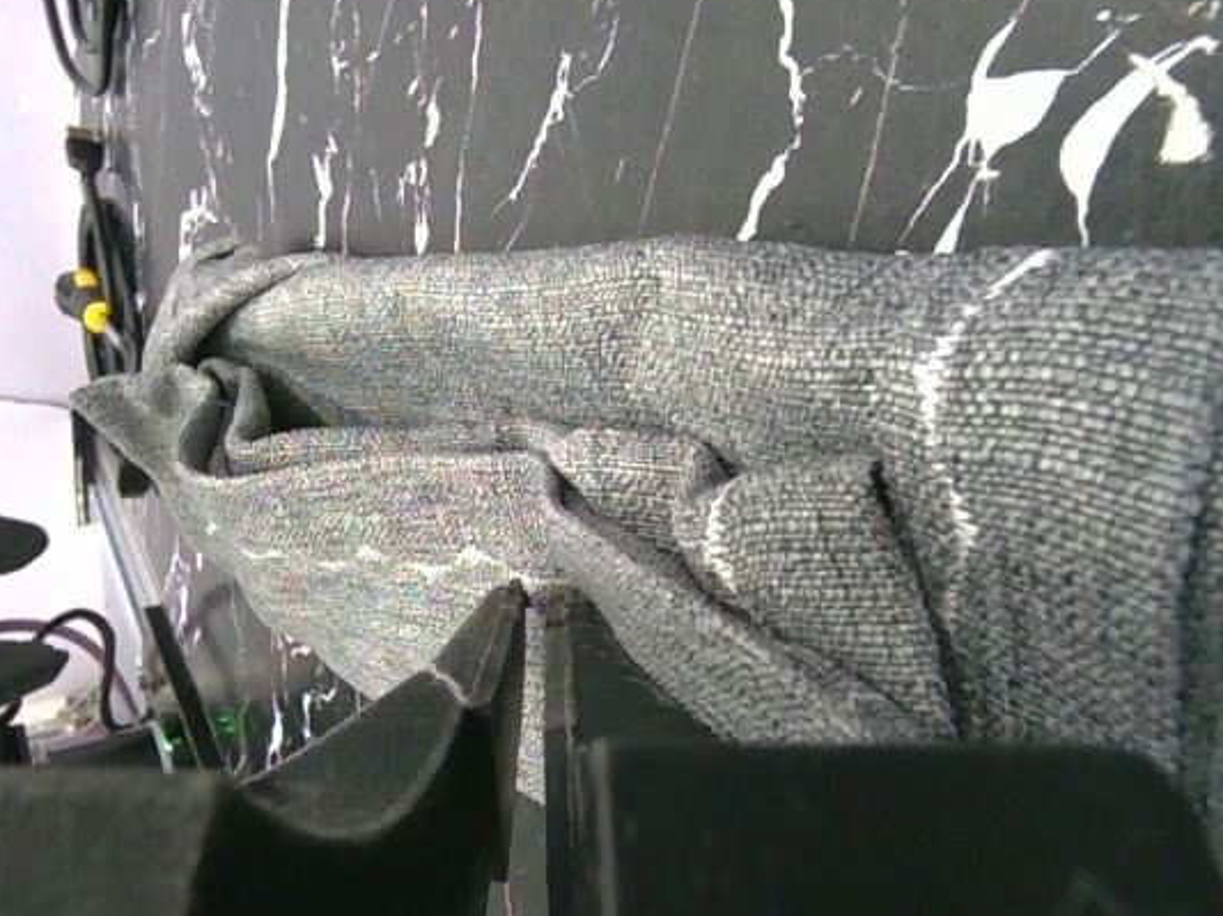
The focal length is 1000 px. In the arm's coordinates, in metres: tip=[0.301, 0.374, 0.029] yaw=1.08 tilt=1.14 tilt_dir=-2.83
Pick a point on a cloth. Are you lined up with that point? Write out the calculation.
Cloth: pixel (951, 497)
Spot straight below the gripper: (619, 590)
Gap right in the image ≈ 0.072 m
Gap up in the image ≈ 0.028 m
Image right, in the arm's axes = (cos(yaw), sin(yaw)) = (cos(1.08), sin(1.08)) = (0.471, 0.882)
Image up, in the arm's axes = (-sin(yaw), cos(yaw)) = (-0.882, 0.471)
Move = gap right * image right + gap up * image up = 0.072 * (0.471, 0.882) + 0.028 * (-0.882, 0.471) = (0.009, 0.077) m
New position = tip + move = (0.301, 0.374) + (0.009, 0.077) = (0.310, 0.451) m
Distance to move = sqrt(0.009^2 + 0.077^2) = 0.078 m
Lined up (within 0.02 m)? 0.078 >= 0.02, so no
